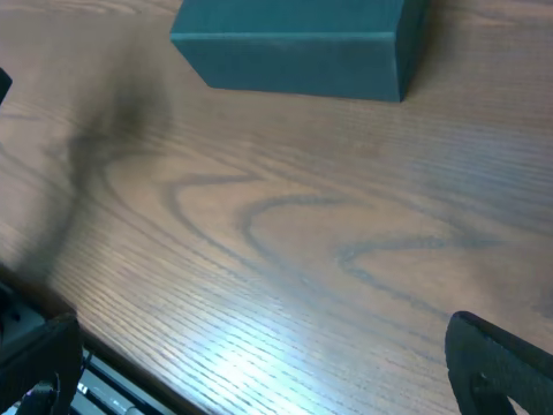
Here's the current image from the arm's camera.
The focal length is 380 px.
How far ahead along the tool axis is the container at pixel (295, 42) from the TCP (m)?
0.240
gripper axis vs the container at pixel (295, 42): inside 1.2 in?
No.
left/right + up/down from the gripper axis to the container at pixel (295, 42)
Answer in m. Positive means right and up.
0.027, 0.067
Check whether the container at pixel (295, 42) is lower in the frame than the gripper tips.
No.
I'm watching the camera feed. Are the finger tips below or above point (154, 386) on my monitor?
Above.
